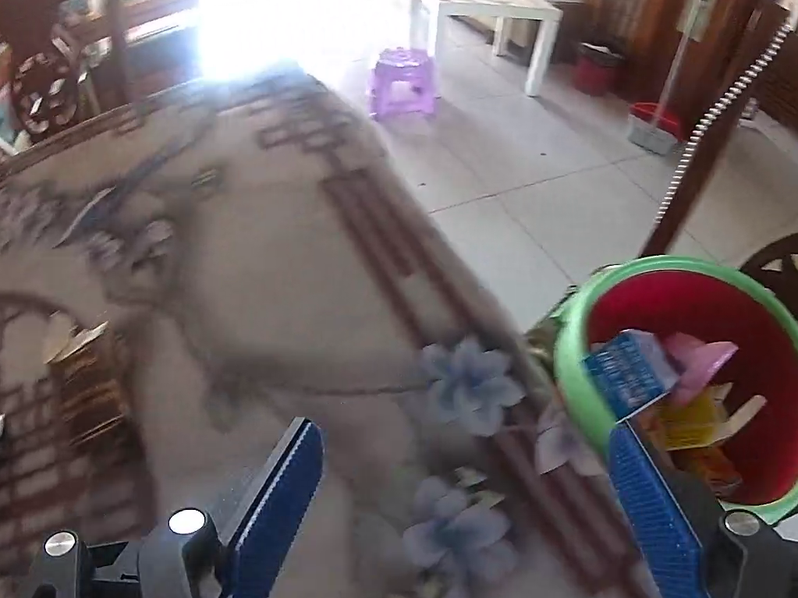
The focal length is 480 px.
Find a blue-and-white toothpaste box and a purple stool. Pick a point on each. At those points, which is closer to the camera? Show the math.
Blue-and-white toothpaste box: at (626, 377), depth ≈ 28.1 cm
Purple stool: at (400, 81), depth ≈ 172.5 cm
Depths: 28.1 < 172.5
Closer to the camera: blue-and-white toothpaste box
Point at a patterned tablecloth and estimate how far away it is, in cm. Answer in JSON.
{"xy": [310, 280], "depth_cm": 31.1}
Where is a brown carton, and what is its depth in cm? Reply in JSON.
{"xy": [88, 385], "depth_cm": 21.0}
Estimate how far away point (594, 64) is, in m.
2.012
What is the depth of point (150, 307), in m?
0.279
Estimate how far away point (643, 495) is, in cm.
9.3
